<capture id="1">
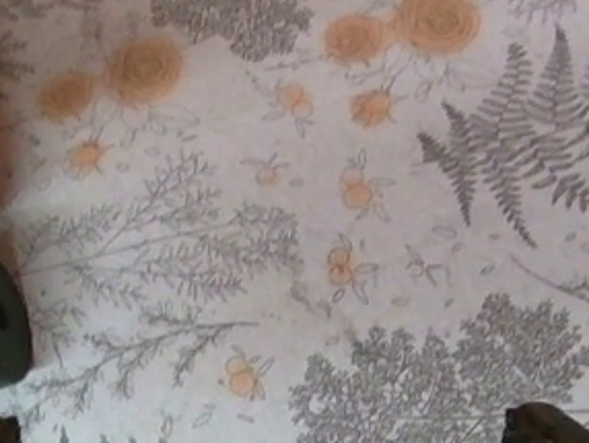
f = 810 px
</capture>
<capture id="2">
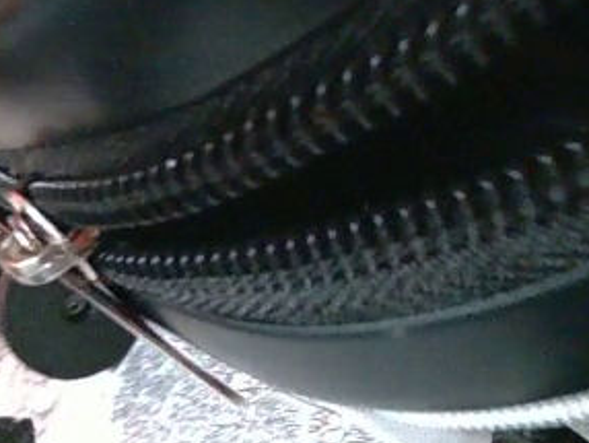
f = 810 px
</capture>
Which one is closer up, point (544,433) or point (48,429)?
point (544,433)
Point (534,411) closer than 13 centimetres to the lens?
Yes.
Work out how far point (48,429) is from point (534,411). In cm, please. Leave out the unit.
28.8
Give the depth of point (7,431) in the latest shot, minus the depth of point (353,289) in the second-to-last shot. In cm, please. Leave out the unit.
-25.9
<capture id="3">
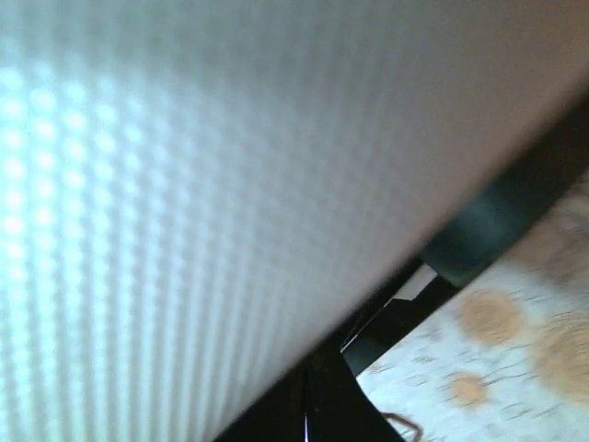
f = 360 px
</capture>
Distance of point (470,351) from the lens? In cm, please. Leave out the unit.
18.1
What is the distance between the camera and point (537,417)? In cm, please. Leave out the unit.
16.8
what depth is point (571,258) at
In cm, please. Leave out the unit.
17.4
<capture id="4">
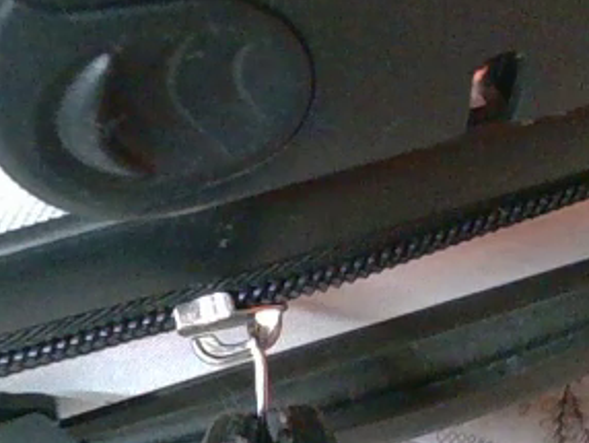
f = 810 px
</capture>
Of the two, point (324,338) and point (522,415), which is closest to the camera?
point (324,338)
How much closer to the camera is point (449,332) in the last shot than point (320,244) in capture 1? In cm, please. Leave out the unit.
23.0
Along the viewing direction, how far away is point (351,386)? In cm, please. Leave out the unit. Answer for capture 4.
12.6
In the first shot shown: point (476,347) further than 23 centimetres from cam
Yes.
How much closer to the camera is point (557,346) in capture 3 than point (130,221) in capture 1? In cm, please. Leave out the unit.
19.7
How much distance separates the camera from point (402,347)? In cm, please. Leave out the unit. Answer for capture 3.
19.1
